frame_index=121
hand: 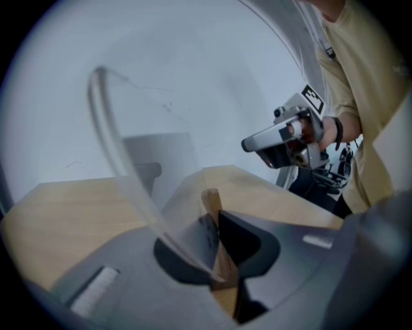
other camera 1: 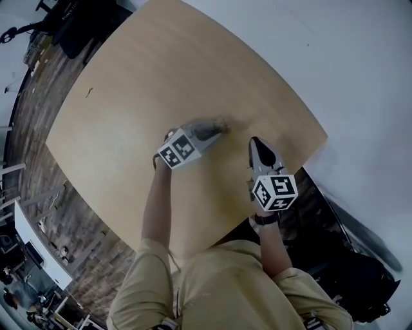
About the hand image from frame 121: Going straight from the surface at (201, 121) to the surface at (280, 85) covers 89 centimetres.
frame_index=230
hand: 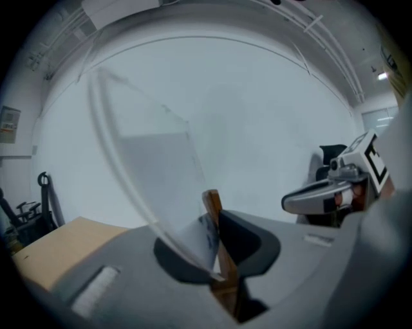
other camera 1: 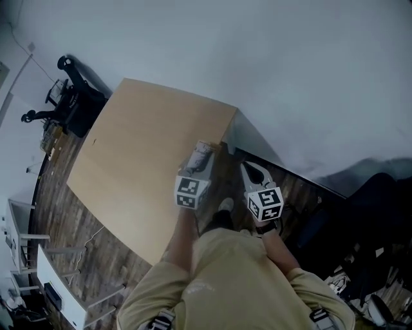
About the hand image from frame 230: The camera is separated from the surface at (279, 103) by 54 centimetres.
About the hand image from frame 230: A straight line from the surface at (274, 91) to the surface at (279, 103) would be 10 centimetres long.
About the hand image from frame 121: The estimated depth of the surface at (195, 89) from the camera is 32 centimetres.
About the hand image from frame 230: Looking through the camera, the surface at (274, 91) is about 53 centimetres away.
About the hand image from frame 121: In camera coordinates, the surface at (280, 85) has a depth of 60 centimetres.
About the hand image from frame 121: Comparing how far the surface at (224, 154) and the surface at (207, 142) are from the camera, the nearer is the surface at (207, 142).
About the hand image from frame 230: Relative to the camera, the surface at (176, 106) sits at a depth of 45 centimetres.
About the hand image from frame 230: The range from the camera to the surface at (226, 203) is 49 centimetres.
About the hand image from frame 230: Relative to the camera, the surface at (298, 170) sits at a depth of 55 centimetres.
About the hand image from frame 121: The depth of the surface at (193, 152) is 39 centimetres.
